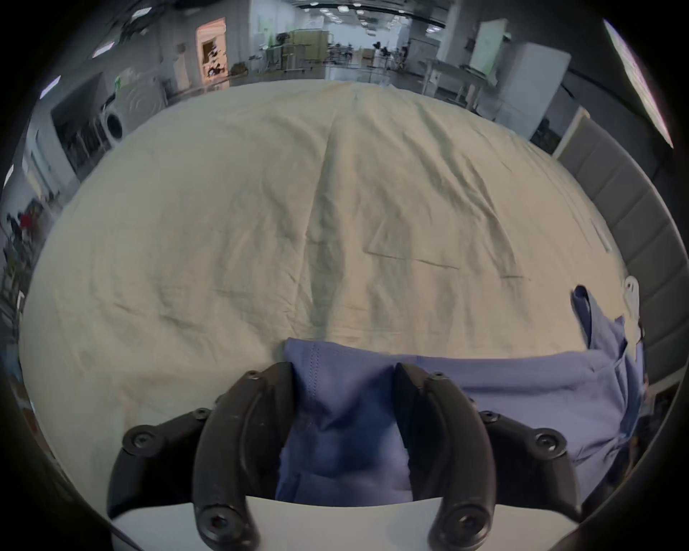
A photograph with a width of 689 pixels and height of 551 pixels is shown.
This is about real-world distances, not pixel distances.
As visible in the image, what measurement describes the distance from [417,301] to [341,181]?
12.7cm

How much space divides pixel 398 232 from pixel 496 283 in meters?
0.10

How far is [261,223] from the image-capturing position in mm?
147

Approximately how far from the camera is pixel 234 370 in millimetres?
119

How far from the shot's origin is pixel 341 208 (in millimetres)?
160

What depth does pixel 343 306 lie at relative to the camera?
12.2cm

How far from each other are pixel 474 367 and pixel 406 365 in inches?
2.68

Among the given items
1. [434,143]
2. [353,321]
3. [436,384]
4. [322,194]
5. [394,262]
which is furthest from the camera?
[434,143]

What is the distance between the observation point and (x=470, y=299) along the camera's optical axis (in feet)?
0.44

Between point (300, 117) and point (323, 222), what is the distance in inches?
9.49

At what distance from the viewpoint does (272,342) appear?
0.13 meters

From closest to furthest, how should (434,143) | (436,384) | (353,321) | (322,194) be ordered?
(436,384)
(353,321)
(322,194)
(434,143)

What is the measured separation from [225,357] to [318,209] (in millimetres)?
134

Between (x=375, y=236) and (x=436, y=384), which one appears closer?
(x=436, y=384)

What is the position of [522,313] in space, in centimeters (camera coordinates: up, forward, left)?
(-3.3, 13.2, -15.5)

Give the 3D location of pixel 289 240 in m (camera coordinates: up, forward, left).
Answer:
(0.026, 0.142, 0.040)

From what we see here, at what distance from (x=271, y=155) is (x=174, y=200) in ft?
0.39

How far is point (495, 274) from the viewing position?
146mm

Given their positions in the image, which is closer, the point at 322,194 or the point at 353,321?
the point at 353,321

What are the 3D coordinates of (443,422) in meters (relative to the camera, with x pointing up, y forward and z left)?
(-0.059, 0.063, -0.040)

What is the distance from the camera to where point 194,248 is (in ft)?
0.43

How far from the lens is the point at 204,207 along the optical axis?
153mm

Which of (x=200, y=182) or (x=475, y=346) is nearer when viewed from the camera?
(x=475, y=346)
